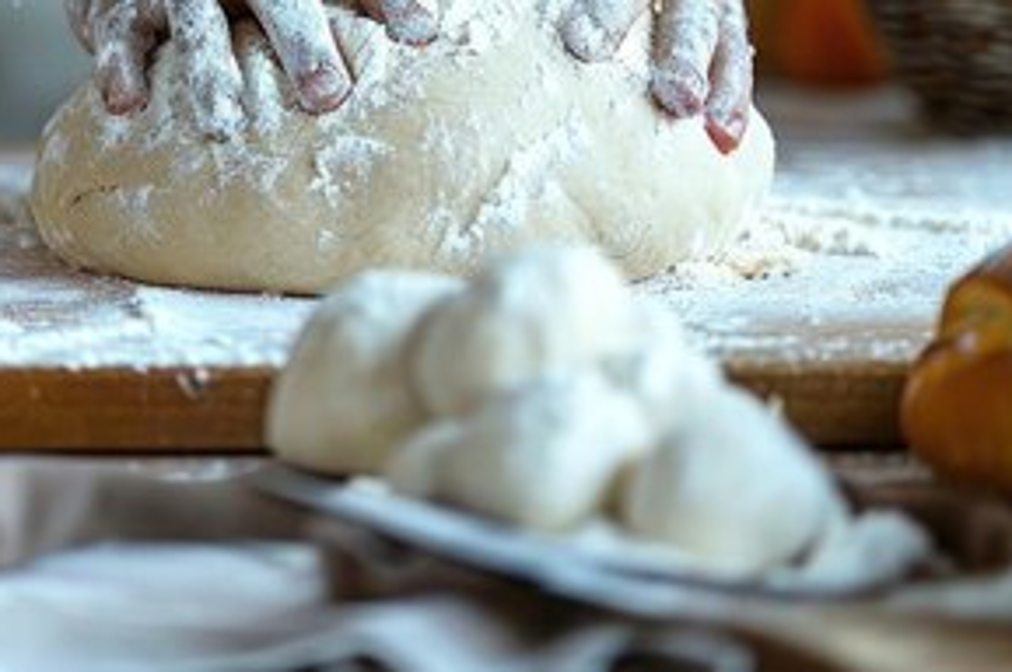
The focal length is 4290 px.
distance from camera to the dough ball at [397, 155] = 154.8 cm
